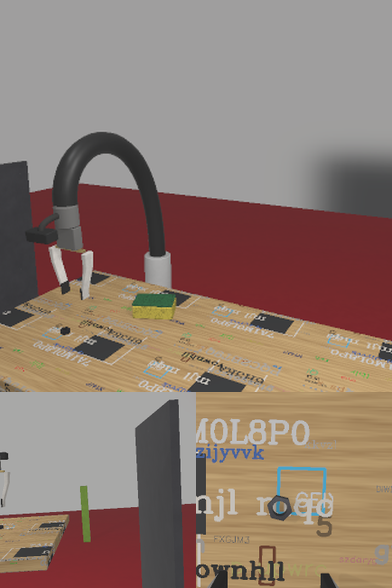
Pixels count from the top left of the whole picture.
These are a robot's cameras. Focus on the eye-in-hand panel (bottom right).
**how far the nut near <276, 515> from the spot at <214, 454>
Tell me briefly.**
~7.7 cm

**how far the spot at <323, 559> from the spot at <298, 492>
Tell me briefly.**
~6.6 cm

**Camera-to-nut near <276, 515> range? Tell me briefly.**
23.2 cm or so.

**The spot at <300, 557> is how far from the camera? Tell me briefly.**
Looks like 24.8 cm.

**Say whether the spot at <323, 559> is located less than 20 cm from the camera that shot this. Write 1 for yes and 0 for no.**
0

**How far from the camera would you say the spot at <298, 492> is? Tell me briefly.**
It's roughly 24.0 cm from the lens.

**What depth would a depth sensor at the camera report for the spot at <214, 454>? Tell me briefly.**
Its depth is about 23.1 cm.

